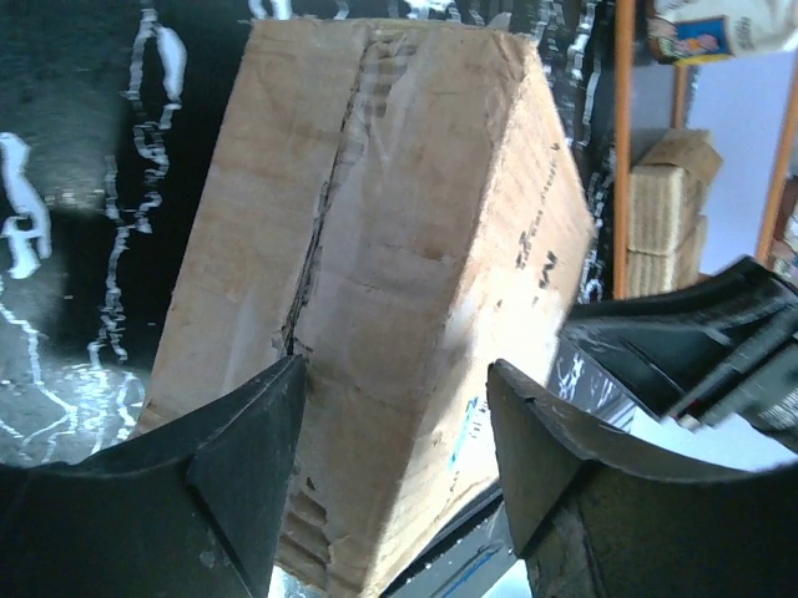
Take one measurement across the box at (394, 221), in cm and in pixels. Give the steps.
True span ≈ 16.6 cm
Edge pixels: (292, 573), (452, 24)
Apparent span = sqrt((452 - 292)^2 + (573 - 24)^2) = 572 px
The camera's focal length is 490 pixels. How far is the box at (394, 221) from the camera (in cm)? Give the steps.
Distance from the camera = focal length * true span / apparent span = 490 * 16.6 / 572 = 14.2 cm
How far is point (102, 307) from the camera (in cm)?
20.7
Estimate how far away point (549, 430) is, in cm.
9.0
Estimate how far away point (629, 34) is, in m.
0.45
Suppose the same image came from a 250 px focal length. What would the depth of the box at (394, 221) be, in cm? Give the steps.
Distance from the camera = focal length * true span / apparent span = 250 * 16.6 / 572 = 7.3 cm
